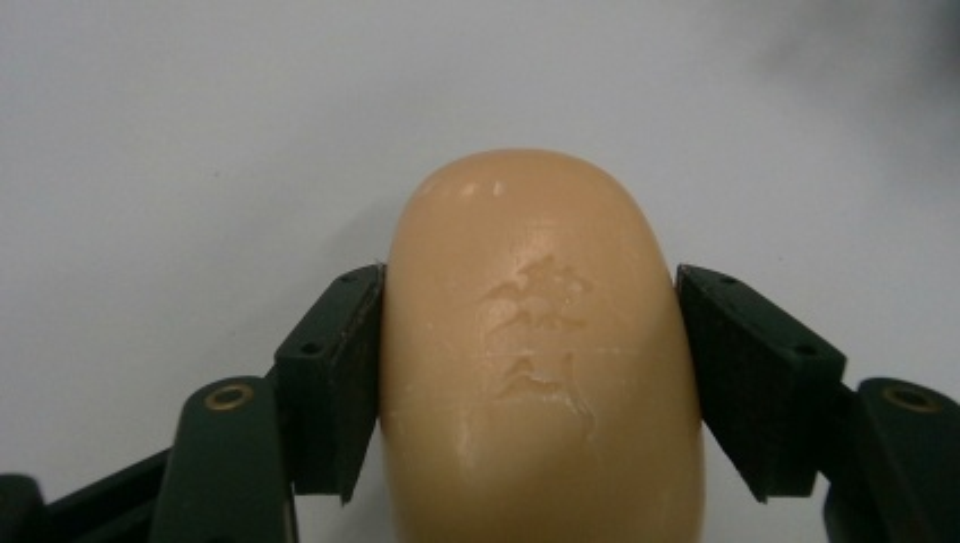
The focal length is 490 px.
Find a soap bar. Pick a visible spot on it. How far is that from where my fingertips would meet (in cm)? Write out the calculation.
Where the fingertips would meet: pixel (522, 304), depth ≈ 11.4 cm
Soap bar: pixel (542, 412), depth ≈ 7.3 cm
Ahead = object depth - fingertip depth = 7.3 - 11.4 = -4.1 cm
Right of the fingertips ≈ 0.0 cm
Down from the fingertips ≈ 1.4 cm
Distance = sqrt(ahead^2 + right^2 + down^2) = sqrt((-4.1)^2 + 0.0^2 + 1.4^2) = 4.3 cm
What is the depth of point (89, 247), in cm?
13.7
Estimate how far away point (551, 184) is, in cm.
9.2
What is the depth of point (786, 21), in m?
0.19
